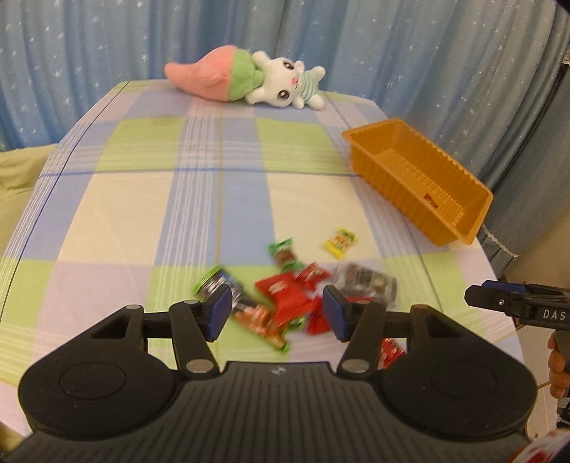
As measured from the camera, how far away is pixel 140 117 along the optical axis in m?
0.483

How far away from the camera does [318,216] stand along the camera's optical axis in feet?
1.241

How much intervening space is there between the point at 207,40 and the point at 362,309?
855 millimetres

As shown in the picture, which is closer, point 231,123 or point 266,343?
point 266,343

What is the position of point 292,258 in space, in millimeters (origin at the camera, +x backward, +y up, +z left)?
(-310, -38, -16)

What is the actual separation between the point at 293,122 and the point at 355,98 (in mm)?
320

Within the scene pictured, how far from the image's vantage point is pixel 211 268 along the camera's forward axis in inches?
11.75

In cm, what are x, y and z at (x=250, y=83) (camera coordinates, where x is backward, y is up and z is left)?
(-51.6, 30.8, 6.0)

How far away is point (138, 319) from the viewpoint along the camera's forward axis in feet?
0.266

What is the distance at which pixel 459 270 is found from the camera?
35.2 cm

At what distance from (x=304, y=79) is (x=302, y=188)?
326 millimetres

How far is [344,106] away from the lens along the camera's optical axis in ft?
2.173

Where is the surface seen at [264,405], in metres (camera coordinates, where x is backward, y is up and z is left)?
(-0.048, -0.039, 0.003)

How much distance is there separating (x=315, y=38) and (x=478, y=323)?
848 mm

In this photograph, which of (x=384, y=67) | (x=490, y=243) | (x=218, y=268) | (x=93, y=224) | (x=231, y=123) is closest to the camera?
(x=218, y=268)

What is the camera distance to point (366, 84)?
746 millimetres

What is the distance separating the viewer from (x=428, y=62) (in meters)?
0.721

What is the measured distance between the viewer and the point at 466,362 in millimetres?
52

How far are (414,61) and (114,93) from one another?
974mm

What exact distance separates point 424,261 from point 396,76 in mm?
765

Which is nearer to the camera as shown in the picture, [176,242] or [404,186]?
[176,242]

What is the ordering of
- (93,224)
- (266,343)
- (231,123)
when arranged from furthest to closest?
(231,123), (93,224), (266,343)
